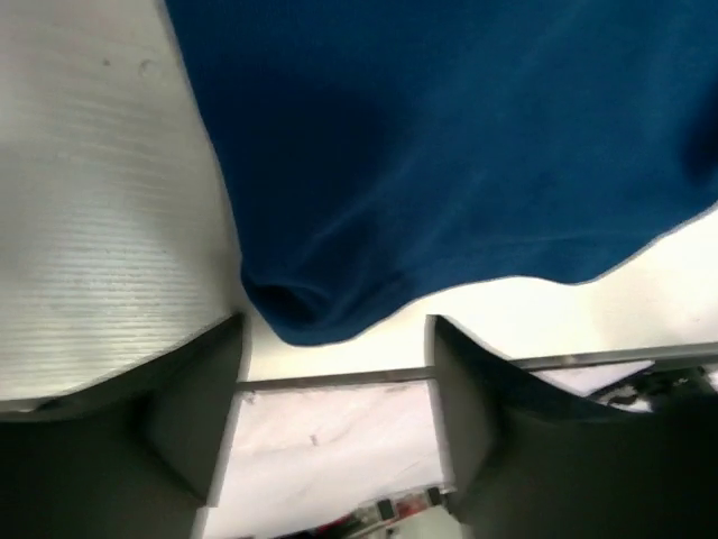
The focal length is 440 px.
1. Find a blue t-shirt. Give the pixel, then the depth in cm. Answer "null" if you can't see it.
(x=449, y=135), 10.6 cm
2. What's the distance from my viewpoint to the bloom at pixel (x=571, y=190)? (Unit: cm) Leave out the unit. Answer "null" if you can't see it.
null
3. What's the camera depth reading for the point at (x=384, y=377)? (Unit: cm) Leave out the unit.
23.3
4. The point at (x=202, y=477) or the point at (x=27, y=137), which one's closer?
point at (x=27, y=137)
